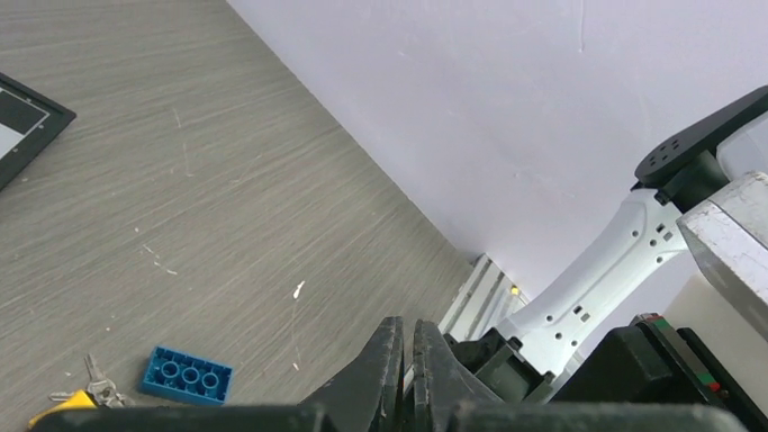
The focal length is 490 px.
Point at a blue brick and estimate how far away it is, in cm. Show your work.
Position in the image: (187, 379)
Edges: (148, 368), (228, 390)
Size in pixels = sqrt((228 - 148)**2 + (390 - 368)**2) = 83 px
Actual size ~ 6.4 cm
Depth = focal length * actual size / size in pixels = 490 * 6.4 / 83 = 37.8 cm
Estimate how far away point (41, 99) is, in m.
0.427
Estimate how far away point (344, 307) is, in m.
0.554
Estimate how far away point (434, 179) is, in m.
0.750
